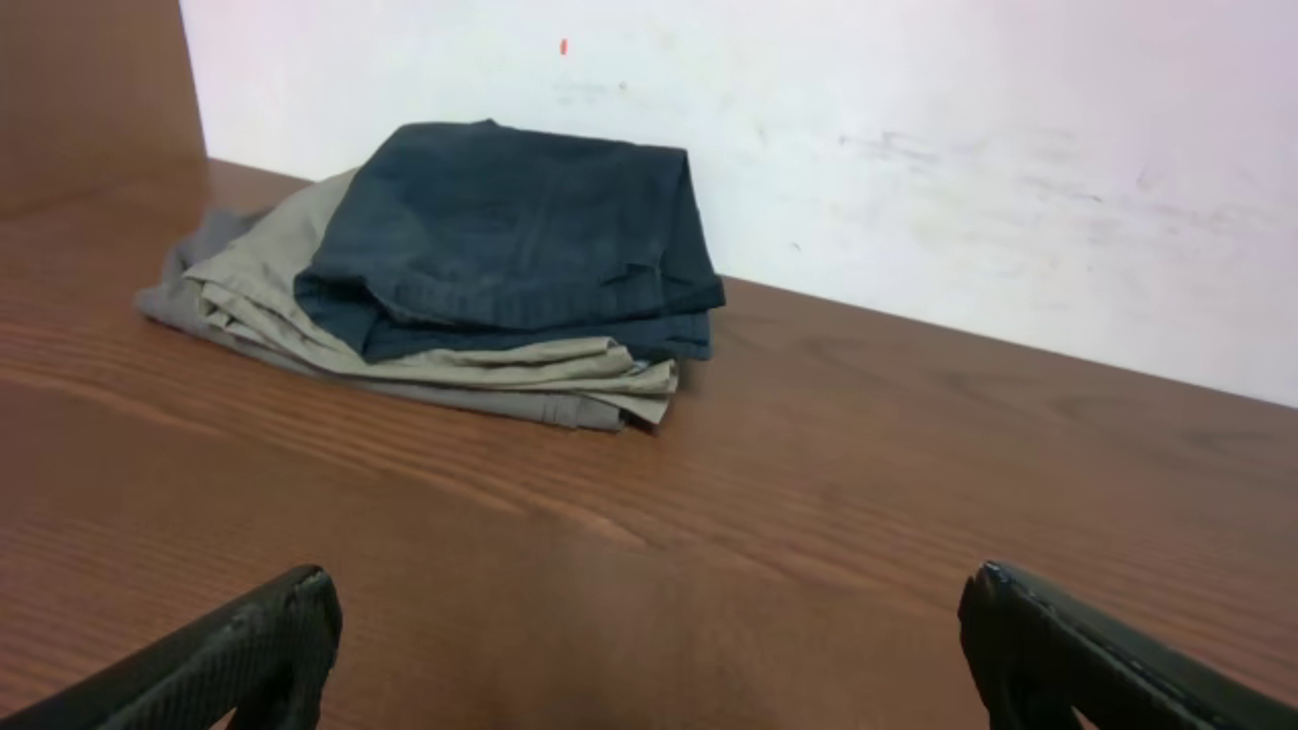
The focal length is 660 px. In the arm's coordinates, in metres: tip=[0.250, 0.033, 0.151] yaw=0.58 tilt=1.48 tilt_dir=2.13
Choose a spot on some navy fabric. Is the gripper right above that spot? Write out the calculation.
Navy fabric: pixel (516, 236)
Where the gripper would land: below the picture
Error right in the picture: about -0.073 m
Error up in the picture: about 0.349 m
Picture right, in the arm's axes = (cos(yaw), sin(yaw)) = (cos(0.58), sin(0.58)) = (0.836, 0.548)
Picture up, in the arm's axes = (-sin(yaw), cos(yaw)) = (-0.548, 0.836)
Move = error right * picture right + error up * picture up = -0.073 * (0.836, 0.548) + 0.349 * (-0.548, 0.836) = (-0.252, 0.252) m
Target = tip + move = (0.250, 0.033) + (-0.252, 0.252) = (-0.002, 0.285) m
Length of the move = sqrt((-0.252)^2 + 0.252^2) = 0.356 m
Lined up (within 0.02 m)? 0.356 >= 0.02, so no
